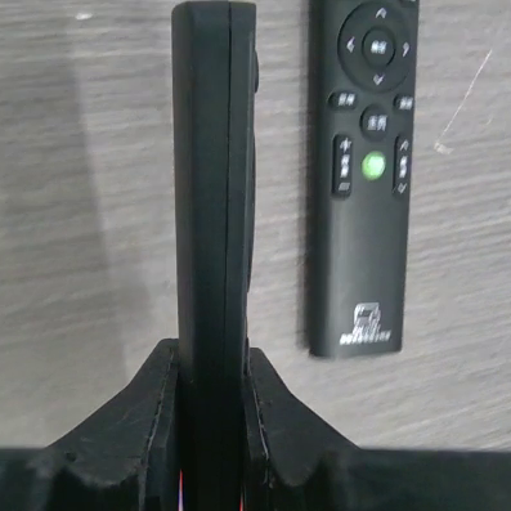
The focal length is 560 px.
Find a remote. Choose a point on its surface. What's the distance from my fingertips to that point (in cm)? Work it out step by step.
Where the fingertips would meet: at (213, 361), depth ≈ 14.9 cm
Remote: at (363, 35), depth ≈ 19.0 cm
Ahead = object depth - fingertip depth = 19.0 - 14.9 = 4.1 cm
Right of the fingertips ≈ 5.1 cm
Down from the fingertips ≈ -10.7 cm
Distance = √(ahead² + right² + down²) = √(4.1² + 5.1² + (-10.7)²) = 12.5 cm
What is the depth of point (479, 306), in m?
0.243
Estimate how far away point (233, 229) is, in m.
0.086
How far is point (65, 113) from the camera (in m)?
0.177
